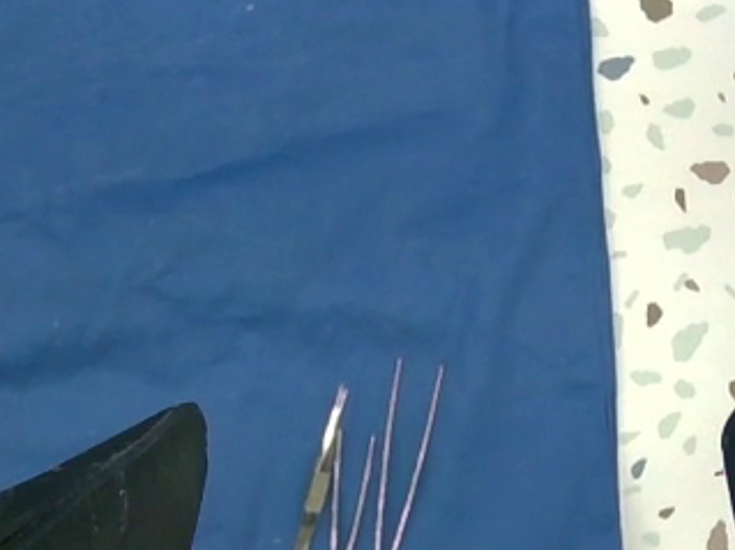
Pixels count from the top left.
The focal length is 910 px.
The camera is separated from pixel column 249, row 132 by 42.6 cm.
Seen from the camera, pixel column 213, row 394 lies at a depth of 42.2 cm.
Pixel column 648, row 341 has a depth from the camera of 44.5 cm.
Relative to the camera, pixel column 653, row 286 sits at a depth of 44.6 cm.
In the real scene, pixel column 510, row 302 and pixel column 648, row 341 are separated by 7.7 cm, point to point.
